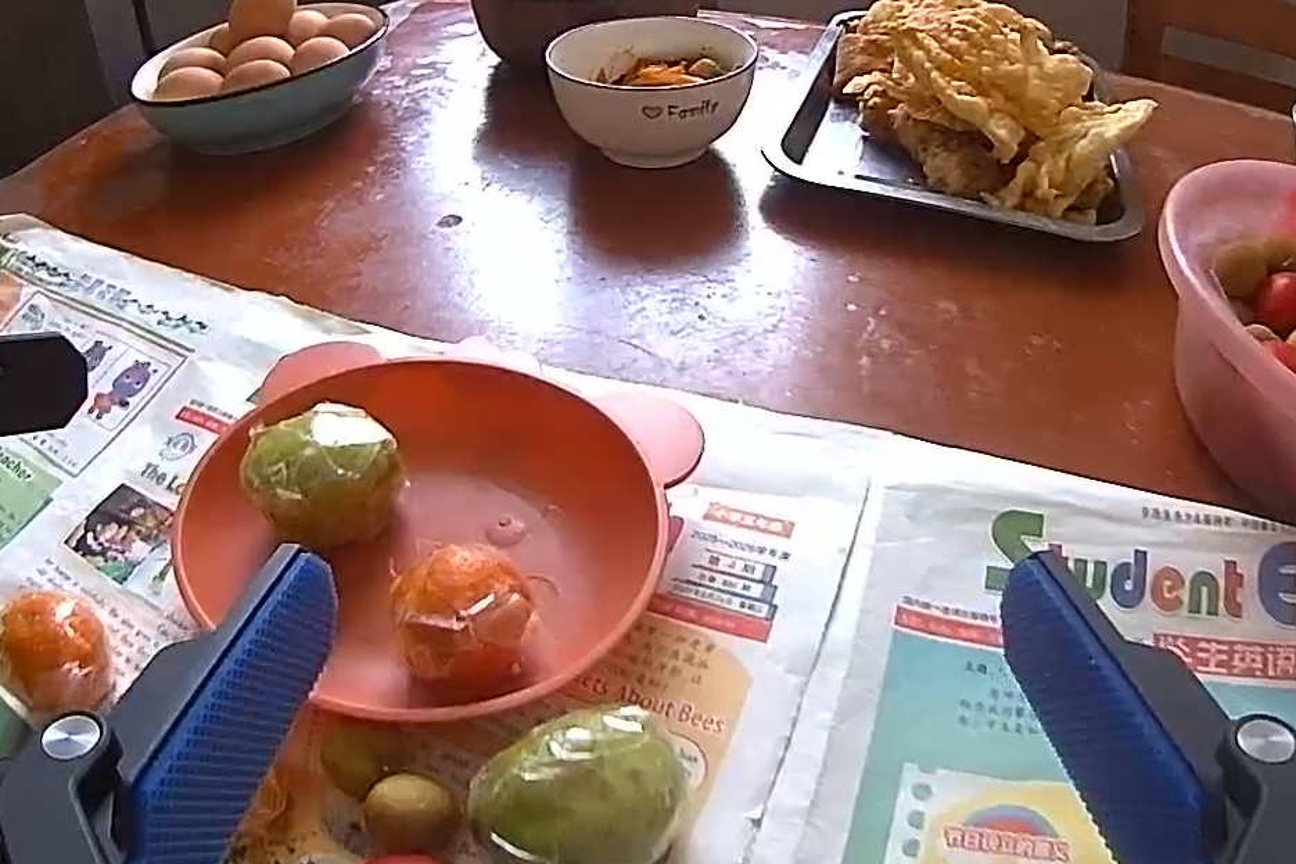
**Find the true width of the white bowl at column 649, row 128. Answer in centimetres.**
10.1

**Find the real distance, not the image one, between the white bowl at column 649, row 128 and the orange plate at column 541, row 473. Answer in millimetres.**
208

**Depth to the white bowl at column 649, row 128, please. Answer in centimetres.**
42.2

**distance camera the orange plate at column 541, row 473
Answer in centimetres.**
28.0

